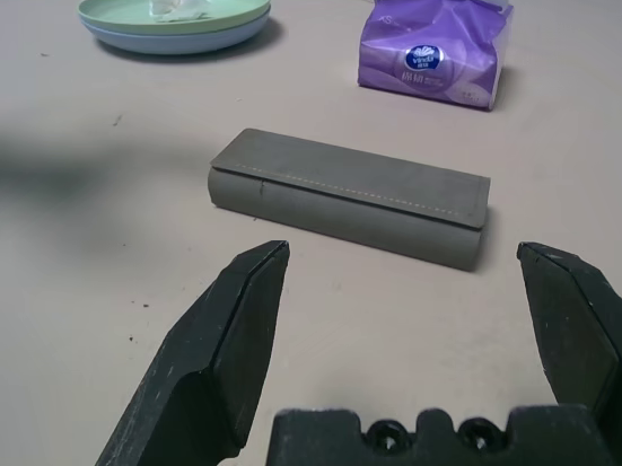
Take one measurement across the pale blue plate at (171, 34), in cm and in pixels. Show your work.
Physical span: about 14.9 cm
Endpoints: (97, 37), (257, 32)
Span in the image = sqrt((257 - 97)^2 + (37 - 32)^2) = 160 px
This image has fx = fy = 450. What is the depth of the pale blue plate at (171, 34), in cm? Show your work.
Depth = focal length * physical span / span in the image = 450 * 14.9 / 160 = 41.9 cm
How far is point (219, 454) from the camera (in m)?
0.083
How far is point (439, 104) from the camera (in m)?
0.377
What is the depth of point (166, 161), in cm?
29.0
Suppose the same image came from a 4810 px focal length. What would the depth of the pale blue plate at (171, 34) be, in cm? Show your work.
Depth = focal length * physical span / span in the image = 4810 * 14.9 / 160 = 447.9 cm
